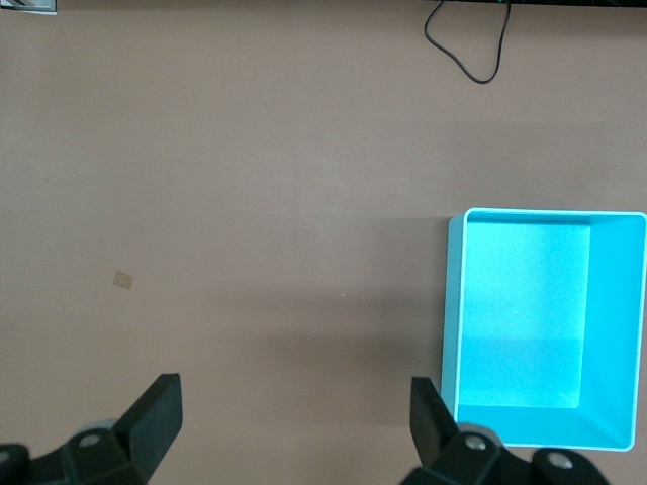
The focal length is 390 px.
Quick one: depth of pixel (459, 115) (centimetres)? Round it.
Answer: 60 cm
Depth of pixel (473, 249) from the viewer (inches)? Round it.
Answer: 24 in
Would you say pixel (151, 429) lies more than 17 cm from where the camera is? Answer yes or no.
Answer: No
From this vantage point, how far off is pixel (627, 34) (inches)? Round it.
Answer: 23 in
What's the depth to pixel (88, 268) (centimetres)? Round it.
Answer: 63 cm
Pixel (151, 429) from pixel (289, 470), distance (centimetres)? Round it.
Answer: 60 cm
